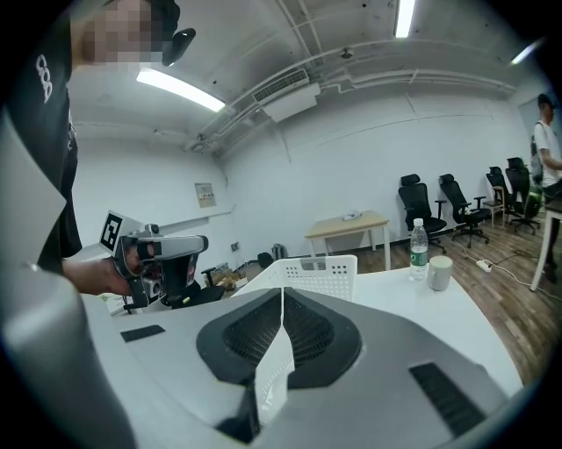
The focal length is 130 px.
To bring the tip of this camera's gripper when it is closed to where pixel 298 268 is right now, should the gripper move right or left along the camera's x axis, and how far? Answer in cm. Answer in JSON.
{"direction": "right", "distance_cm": 5.5}

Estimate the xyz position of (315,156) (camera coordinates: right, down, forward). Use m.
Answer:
(0.609, -1.258, 2.283)

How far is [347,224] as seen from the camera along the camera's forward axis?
5.253ft

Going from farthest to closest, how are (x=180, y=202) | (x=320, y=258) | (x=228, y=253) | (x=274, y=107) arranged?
(x=228, y=253), (x=180, y=202), (x=274, y=107), (x=320, y=258)

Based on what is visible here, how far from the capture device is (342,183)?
219.8 cm

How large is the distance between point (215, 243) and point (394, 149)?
13.008 feet

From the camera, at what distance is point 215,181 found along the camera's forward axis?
2.939m

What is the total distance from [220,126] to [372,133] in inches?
112.98

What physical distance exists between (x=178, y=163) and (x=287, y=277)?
3.079 m

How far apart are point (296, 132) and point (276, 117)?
488mm

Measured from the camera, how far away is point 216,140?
2505 millimetres

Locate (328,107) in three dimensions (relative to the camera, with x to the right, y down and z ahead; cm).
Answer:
(87.1, -221.6, 196.7)

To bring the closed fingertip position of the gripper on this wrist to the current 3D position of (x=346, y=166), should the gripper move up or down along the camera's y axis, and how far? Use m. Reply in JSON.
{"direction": "up", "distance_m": 1.074}

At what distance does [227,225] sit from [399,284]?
329.9 cm

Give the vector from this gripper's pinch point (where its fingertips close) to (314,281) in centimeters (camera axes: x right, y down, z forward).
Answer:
(10.5, 12.4, 28.0)

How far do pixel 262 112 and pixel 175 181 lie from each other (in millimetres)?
2285

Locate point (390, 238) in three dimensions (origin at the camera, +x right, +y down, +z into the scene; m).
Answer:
(1.936, 0.256, 2.011)

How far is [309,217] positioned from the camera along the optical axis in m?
2.555

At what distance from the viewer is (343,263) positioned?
332 mm

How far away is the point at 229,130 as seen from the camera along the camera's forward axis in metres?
2.332

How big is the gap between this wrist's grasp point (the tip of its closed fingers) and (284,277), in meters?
0.357

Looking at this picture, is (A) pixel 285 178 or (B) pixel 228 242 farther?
(B) pixel 228 242

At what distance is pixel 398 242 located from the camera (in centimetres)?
195.5

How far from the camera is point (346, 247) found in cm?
239.4

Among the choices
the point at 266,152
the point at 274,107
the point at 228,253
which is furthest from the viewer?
the point at 228,253

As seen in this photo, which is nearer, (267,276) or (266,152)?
(267,276)

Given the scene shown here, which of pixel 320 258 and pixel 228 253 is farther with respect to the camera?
pixel 228 253
